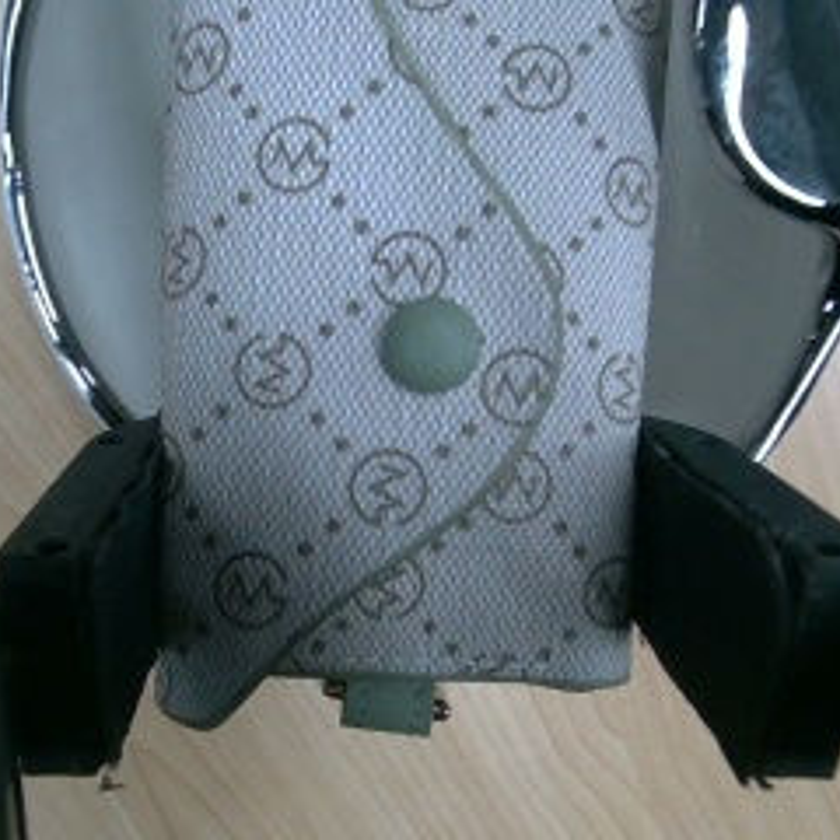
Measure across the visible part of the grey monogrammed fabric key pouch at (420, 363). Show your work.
Actual span ≈ 5.4 cm
Endpoints: (165, 361), (637, 366)
Span in pixels = √((637 - 165)² + (366 - 361)²) = 472 px
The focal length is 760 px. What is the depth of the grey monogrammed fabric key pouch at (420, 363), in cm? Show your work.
Depth = focal length · actual span / span in pixels = 760 · 5.4 / 472 = 8.7 cm
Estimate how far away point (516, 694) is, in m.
0.243
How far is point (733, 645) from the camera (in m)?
0.074
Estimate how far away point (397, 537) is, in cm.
8.6
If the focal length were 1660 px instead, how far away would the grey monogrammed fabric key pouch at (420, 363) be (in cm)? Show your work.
Depth = focal length · actual span / span in pixels = 1660 · 5.4 / 472 = 19.0 cm
